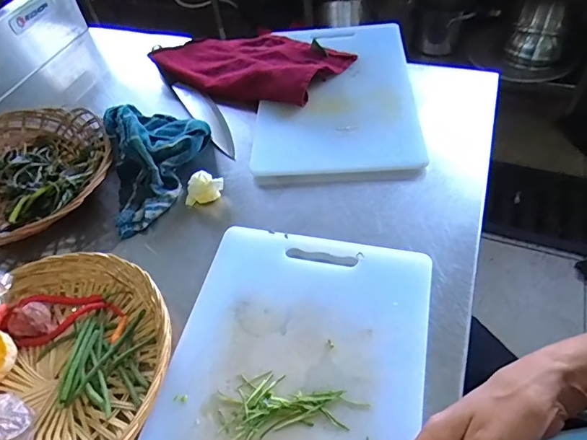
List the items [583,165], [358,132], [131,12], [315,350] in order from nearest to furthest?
[315,350], [358,132], [583,165], [131,12]

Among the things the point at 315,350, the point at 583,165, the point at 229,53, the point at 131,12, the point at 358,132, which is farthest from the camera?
the point at 131,12

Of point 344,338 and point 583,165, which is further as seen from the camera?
point 583,165

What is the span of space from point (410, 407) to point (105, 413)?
0.861ft

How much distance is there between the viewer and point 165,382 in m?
0.39

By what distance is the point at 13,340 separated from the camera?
423 millimetres

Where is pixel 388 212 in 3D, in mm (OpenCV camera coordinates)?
(111, -9, 502)

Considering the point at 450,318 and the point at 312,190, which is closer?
the point at 450,318

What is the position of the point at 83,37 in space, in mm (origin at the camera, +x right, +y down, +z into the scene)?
(-407, -353, 832)

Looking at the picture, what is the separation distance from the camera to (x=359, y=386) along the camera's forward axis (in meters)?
0.37

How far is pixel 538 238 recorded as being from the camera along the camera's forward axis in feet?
5.07

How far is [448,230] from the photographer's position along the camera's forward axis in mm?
483

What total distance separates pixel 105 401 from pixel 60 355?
0.253 ft

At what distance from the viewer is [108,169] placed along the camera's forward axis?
0.52 metres

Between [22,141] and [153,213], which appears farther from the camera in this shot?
[22,141]

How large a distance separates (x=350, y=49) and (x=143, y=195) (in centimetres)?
40.6

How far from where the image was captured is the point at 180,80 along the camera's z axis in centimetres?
67.6

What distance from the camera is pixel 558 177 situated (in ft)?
6.03

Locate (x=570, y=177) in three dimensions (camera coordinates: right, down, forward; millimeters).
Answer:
(1185, -184, 1836)

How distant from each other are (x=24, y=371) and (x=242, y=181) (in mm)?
308

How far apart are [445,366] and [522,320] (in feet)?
3.82

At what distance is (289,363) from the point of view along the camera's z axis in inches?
15.42

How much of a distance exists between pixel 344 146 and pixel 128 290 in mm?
321
